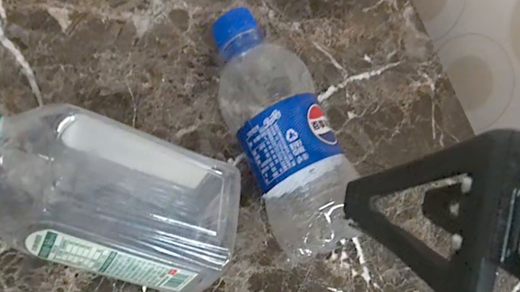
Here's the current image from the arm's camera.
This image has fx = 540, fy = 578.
**Question:** Width across the blue label near [287, 137], please.
[1] 52 millimeters
[2] 26 millimeters
**Answer:** [1] 52 millimeters

